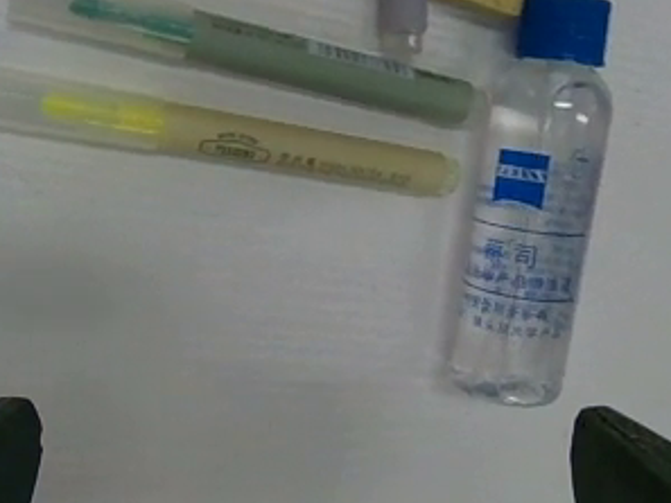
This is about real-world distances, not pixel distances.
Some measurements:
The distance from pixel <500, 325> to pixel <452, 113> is 57 mm.
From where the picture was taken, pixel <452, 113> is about 232 mm away.
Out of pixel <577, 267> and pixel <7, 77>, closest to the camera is pixel <7, 77>.
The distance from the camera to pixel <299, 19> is 217 mm.
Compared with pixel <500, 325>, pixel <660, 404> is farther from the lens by 63 mm.
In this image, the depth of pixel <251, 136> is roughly 211 mm.
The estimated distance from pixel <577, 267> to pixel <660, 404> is 92 mm.
